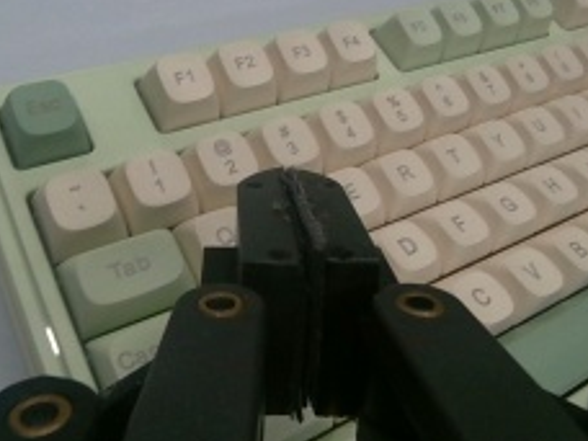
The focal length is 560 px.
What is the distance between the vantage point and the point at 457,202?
0.518ft

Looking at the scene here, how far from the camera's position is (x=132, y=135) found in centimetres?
14.2

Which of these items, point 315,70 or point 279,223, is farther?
point 315,70

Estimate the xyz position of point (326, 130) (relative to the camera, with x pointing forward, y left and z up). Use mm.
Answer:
(153, -8, 24)

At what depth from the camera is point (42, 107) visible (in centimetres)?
12.7

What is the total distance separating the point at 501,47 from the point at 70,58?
0.509ft

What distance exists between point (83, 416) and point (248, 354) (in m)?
0.019

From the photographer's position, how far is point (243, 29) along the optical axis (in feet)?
0.742

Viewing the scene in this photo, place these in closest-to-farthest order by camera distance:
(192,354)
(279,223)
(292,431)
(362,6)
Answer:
(192,354) < (279,223) < (292,431) < (362,6)

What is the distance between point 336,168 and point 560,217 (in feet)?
0.226

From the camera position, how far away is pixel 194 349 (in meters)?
0.065

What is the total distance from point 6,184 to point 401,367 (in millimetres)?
101

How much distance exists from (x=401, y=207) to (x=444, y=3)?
8.6cm

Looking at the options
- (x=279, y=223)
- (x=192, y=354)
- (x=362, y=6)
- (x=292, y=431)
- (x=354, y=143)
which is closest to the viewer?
(x=192, y=354)

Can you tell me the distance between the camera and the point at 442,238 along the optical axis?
14.9 cm

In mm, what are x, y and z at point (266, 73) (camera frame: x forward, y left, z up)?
(156, 8, 41)

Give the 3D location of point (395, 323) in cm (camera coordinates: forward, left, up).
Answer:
(7.2, -1.2, -1.3)

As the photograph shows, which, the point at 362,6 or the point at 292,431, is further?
the point at 362,6

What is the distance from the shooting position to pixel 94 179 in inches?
4.86

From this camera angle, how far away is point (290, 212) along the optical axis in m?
0.094

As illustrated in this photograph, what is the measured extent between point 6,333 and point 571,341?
0.139 metres

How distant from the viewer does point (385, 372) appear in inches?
2.87

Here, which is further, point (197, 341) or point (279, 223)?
point (279, 223)
